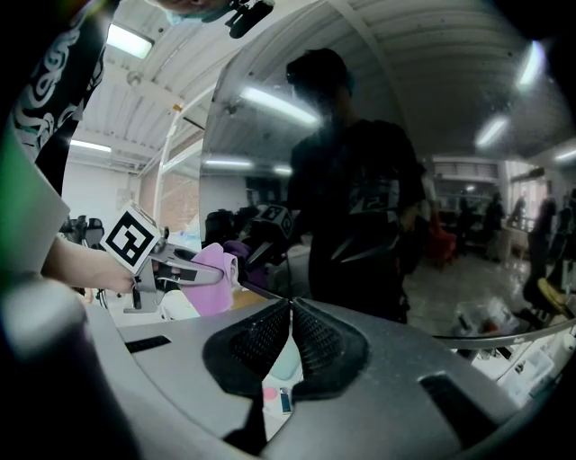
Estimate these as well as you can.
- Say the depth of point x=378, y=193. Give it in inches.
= 4.6
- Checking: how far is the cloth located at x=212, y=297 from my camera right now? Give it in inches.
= 8.0
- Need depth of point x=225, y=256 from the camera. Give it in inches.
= 8.9
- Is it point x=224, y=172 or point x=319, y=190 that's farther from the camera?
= point x=224, y=172
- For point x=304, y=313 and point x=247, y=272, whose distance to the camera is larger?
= point x=247, y=272
